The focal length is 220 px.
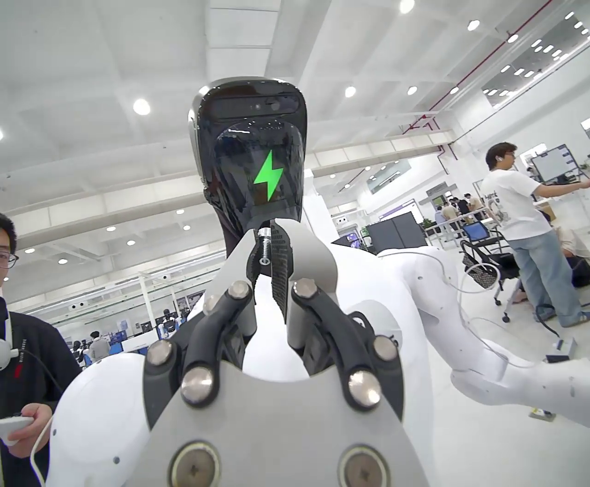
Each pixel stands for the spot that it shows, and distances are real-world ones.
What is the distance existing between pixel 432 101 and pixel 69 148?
28.505ft

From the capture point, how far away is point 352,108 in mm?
5301

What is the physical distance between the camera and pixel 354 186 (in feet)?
22.708

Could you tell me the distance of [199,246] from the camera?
22.043 ft

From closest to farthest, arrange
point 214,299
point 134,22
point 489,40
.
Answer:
point 214,299 → point 134,22 → point 489,40

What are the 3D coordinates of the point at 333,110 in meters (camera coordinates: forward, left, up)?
(5.200, -1.163, 3.008)

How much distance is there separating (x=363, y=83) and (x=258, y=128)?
5.760 m

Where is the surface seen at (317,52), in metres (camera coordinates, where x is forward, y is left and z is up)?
(3.695, -0.588, 3.208)

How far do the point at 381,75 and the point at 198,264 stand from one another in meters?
6.696

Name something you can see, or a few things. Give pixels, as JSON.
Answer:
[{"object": "white controller", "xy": [14, 427]}, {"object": "small metal screw", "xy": [266, 245]}]

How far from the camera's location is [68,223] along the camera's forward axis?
13.670ft

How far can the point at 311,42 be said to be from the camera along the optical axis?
3.522 m

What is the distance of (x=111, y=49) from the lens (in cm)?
276.9

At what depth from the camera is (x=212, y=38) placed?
10.183 ft

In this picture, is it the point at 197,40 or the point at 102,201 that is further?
the point at 102,201

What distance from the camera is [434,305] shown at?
14.32 inches

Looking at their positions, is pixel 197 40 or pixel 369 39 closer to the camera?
pixel 197 40

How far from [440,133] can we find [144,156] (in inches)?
320.66
